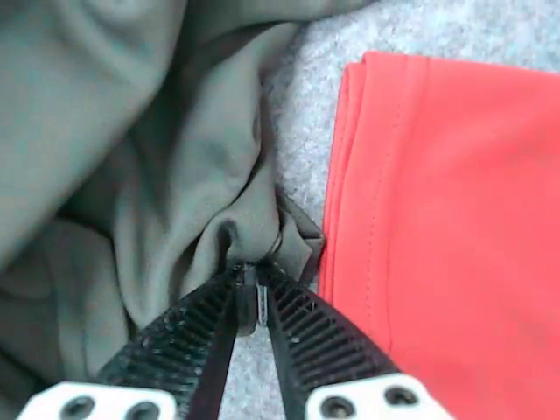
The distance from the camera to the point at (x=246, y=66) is 105 mm.
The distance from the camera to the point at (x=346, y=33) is 117 mm.
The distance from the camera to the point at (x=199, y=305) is 102 mm.
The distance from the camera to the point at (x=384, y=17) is 116 mm.
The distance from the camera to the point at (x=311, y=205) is 120 mm.
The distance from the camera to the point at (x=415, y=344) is 123 mm.
